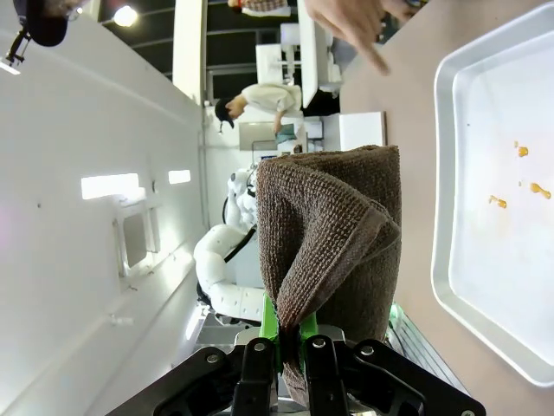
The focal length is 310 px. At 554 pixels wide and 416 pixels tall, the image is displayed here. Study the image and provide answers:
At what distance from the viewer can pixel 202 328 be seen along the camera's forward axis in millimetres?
4860

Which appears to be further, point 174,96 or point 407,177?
point 174,96

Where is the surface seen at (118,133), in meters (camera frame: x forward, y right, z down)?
(2.804, -1.580, -0.799)

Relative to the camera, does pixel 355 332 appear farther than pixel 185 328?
No

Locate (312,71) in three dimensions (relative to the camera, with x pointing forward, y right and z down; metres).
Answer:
(1.815, 0.220, -0.883)

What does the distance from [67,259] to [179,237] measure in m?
2.63

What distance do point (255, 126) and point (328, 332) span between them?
6.00 metres

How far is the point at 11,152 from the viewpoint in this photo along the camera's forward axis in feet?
4.53

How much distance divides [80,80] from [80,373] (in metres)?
2.31

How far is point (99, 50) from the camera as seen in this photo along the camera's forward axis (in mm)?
2321

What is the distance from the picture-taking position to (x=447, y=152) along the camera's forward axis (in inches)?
16.09

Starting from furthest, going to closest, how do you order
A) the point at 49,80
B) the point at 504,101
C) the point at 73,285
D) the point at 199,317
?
the point at 199,317 > the point at 73,285 > the point at 49,80 > the point at 504,101

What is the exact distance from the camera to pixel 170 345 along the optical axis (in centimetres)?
369.5

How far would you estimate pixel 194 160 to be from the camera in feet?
18.18

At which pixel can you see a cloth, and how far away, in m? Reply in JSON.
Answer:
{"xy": [333, 225], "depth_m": 0.108}

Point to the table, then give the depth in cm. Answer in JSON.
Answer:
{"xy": [415, 87], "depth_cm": 51.2}

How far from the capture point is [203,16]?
5.58 m

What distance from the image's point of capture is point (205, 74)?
5.82 meters

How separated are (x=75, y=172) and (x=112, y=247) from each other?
84.1 cm
